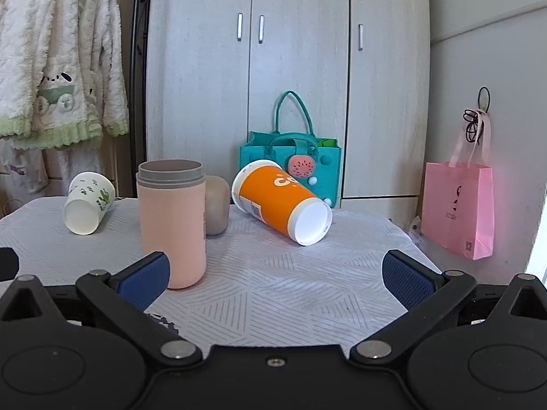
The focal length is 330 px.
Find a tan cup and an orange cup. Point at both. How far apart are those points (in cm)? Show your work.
Tan cup: at (218, 205), depth: about 39.4 cm
Orange cup: at (282, 205), depth: about 40.4 cm
Offset in the image plane: about 7.7 cm
Depth offset = 40.4 - 39.4 = 1.0 cm
Distance = sqrt(offset in the image plane^2 + depth offset^2) = sqrt(7.7^2 + 1.0^2) = 7.8 cm
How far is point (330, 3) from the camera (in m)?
1.039
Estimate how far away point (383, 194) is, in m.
1.234
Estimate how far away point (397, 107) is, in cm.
116.0
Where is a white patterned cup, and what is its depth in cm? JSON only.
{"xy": [88, 203], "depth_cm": 37.0}
